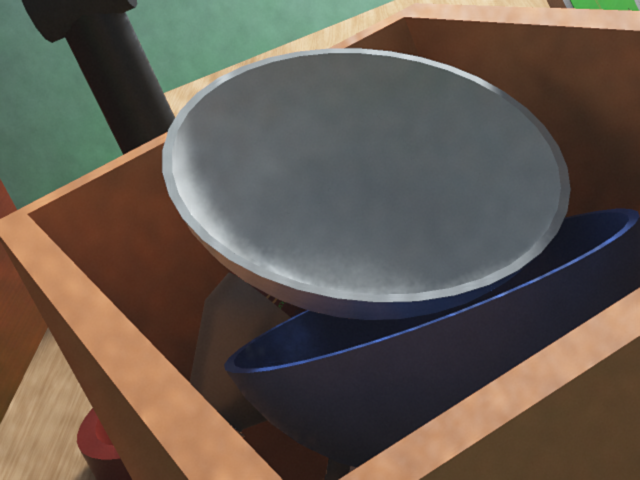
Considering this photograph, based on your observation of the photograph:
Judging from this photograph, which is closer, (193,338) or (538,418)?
(538,418)

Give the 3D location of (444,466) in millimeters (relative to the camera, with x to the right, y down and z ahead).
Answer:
(20, 37, 193)

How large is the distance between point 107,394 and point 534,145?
16.3 centimetres

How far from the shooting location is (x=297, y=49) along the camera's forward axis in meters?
1.333

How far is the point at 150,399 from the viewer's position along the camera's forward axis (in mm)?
258

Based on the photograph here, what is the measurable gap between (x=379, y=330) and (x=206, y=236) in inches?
3.40

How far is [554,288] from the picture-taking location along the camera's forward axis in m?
0.289

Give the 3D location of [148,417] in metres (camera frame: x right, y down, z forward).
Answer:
(-0.037, 0.038, 0.251)

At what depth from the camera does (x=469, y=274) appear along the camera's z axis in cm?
37.4

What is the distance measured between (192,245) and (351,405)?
0.190m

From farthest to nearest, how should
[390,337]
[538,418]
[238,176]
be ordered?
[238,176]
[390,337]
[538,418]

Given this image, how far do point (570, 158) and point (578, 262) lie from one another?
0.468 ft

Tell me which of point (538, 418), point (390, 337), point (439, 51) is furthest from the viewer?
point (439, 51)

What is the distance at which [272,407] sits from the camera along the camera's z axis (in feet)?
1.038

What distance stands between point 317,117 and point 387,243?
0.059m

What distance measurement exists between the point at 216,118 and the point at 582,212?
143mm

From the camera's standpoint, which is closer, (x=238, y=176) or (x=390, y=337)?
(x=390, y=337)

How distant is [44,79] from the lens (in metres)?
3.287

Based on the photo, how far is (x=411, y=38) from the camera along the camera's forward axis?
0.494 metres

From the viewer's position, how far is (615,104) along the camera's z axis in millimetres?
384

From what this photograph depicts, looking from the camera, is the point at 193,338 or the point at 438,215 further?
the point at 193,338

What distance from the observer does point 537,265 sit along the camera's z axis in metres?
0.388

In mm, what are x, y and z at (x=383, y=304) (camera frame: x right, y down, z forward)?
(18, 18, 327)
